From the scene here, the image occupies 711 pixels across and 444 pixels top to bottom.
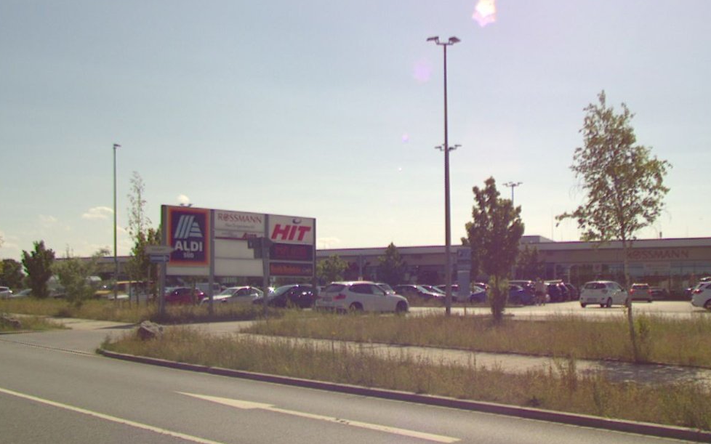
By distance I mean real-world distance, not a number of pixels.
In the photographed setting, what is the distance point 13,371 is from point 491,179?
16.9 meters

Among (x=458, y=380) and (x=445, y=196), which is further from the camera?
(x=445, y=196)

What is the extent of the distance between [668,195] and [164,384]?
1158 centimetres

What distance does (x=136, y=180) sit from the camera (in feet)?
111

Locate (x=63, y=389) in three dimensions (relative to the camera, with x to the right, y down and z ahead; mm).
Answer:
(-4328, 2425, 10728)

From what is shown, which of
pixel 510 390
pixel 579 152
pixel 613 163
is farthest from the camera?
pixel 579 152

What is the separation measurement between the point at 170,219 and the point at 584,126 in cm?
1850

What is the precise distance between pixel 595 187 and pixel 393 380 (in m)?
7.44

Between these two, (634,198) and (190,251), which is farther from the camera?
(190,251)

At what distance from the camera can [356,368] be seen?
38.6ft

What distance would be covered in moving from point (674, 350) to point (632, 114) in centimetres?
502

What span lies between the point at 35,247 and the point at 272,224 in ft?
95.1

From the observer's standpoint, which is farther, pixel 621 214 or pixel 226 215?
pixel 226 215

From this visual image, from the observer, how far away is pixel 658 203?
15.2 metres

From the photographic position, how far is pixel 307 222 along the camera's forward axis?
34.4 meters

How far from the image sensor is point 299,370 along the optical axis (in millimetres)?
12149

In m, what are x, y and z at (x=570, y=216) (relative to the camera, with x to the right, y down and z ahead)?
(4.72, -0.12, 15.86)

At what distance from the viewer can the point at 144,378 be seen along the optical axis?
489 inches

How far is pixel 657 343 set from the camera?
585 inches

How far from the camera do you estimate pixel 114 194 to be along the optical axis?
48.1 meters

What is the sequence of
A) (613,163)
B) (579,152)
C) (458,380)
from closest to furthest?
(458,380), (613,163), (579,152)

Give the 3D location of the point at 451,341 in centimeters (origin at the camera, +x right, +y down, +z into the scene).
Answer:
(232, 278, 1725)

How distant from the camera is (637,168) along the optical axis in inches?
613
